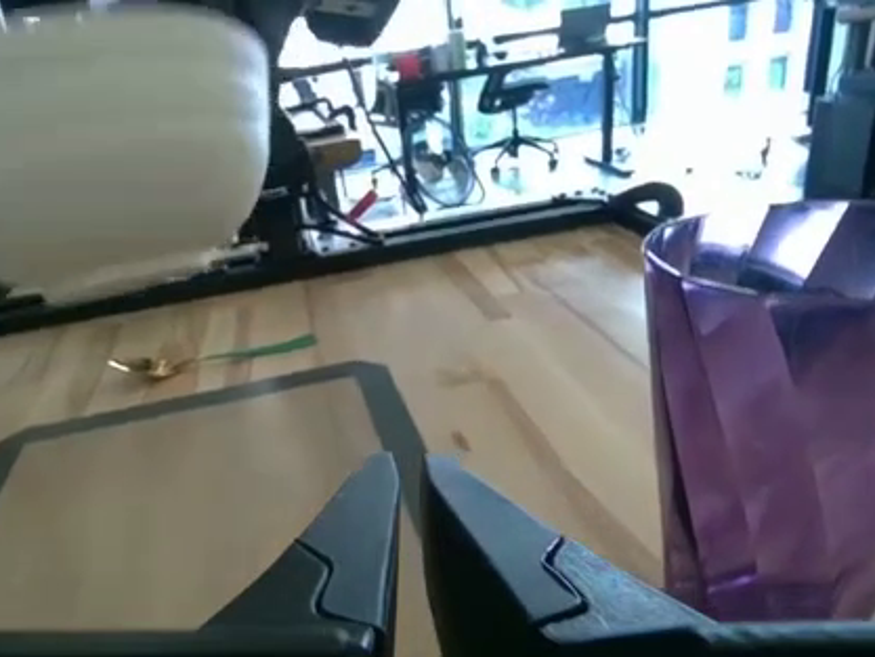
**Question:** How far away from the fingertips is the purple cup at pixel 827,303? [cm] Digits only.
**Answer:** 11.4

